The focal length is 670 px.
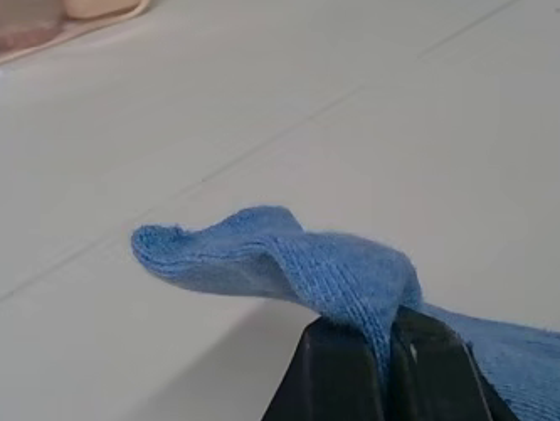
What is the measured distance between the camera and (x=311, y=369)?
0.07 metres

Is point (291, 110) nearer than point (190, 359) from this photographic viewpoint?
No

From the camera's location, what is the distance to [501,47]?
307 millimetres

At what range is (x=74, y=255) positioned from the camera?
0.22 m

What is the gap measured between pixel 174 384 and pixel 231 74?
0.564 feet

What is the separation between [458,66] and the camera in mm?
297

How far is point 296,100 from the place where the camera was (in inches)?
11.33

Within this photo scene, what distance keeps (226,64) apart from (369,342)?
0.846 feet

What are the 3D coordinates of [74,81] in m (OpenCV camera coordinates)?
(-0.096, -0.060, 0.321)

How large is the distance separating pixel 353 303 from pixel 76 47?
0.30 metres

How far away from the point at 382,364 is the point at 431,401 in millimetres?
11

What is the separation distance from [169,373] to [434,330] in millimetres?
117

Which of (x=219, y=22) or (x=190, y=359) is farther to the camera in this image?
(x=219, y=22)

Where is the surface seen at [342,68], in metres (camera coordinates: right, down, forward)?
(0.028, -0.064, 0.305)

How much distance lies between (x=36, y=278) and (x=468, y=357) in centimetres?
17.5

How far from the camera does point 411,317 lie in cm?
8.3

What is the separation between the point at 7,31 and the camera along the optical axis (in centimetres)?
32.2

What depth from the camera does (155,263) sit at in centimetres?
11.0

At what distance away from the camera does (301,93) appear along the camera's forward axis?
0.29 metres

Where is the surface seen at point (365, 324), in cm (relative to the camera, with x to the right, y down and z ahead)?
(1.0, 1.4, 7.9)
